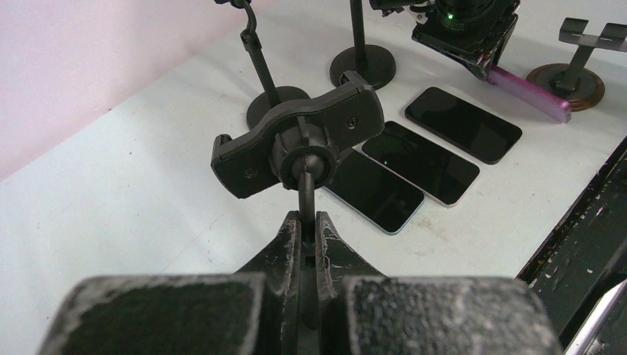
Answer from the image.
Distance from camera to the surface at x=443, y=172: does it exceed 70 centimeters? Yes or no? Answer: no
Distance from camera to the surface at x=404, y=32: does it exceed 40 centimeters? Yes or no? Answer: yes
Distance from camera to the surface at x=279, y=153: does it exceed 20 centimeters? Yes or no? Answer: no
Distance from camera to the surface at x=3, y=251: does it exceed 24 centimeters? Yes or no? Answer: yes
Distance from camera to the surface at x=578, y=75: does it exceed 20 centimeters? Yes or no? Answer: yes
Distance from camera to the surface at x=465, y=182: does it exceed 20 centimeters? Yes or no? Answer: yes
